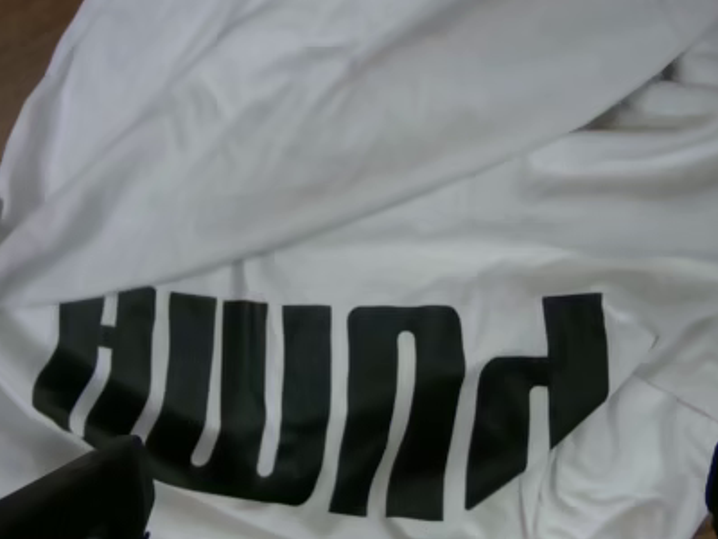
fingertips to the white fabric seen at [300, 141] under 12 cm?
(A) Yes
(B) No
B
